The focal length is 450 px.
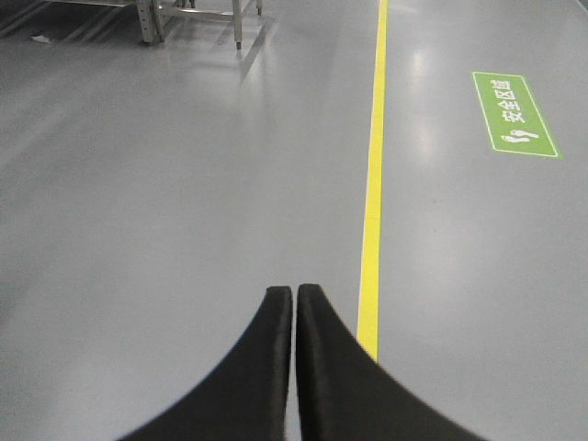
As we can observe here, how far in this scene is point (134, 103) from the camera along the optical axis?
7.105ft

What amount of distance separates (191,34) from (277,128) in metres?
1.185

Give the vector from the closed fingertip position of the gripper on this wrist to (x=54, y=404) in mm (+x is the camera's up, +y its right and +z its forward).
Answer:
(-444, -567, 967)

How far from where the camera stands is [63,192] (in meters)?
1.666

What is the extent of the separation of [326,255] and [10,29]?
8.508 feet

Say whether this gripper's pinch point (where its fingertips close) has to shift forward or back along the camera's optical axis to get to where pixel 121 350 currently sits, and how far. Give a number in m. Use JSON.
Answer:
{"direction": "forward", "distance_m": 1.077}

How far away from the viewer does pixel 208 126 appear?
202.9 centimetres

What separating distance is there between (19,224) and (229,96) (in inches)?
43.49

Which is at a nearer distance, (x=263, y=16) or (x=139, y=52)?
(x=139, y=52)

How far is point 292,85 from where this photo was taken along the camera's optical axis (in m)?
2.339

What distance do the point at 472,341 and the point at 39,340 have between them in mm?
1164

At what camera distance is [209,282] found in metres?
1.373

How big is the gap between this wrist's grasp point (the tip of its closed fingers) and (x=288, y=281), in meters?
1.276

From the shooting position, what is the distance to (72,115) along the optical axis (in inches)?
81.43

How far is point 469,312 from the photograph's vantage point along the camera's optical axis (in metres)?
1.317

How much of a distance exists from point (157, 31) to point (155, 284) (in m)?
1.888

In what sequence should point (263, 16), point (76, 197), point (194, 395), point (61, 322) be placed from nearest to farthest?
point (194, 395), point (61, 322), point (76, 197), point (263, 16)

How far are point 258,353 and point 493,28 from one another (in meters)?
3.444

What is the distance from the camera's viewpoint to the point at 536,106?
2.260 metres

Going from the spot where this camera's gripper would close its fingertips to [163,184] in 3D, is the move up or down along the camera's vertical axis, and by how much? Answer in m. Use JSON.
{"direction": "up", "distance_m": 0.112}

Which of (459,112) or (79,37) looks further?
(79,37)

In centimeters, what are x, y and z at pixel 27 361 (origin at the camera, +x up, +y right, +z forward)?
(-39.9, -68.1, 117.0)

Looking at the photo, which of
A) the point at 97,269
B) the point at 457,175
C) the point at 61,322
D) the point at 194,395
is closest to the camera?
the point at 194,395

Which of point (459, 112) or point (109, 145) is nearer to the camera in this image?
point (109, 145)

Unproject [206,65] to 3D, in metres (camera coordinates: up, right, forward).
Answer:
(0.768, -0.475, 2.487)

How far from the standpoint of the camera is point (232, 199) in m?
1.657

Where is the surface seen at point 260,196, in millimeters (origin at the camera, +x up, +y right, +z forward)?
(36, -121, 1678)
